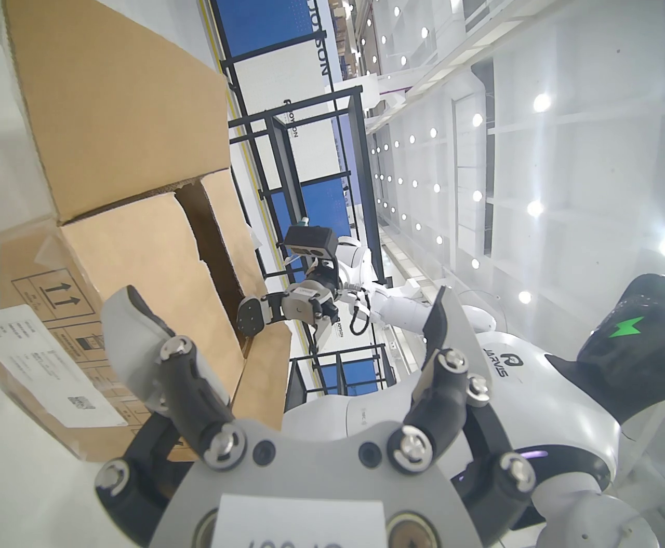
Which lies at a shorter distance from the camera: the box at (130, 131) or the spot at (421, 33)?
the box at (130, 131)

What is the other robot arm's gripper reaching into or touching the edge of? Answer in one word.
Box

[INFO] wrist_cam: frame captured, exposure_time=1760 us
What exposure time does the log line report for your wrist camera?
1760 us

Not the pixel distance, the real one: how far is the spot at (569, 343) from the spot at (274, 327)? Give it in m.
5.45 m

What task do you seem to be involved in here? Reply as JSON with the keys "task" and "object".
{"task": "opening or handling a box", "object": "cardboard box"}

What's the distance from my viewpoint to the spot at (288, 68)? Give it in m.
2.47 m

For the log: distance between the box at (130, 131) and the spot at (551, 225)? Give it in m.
5.74 m

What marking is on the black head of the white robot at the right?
A green lightning bolt

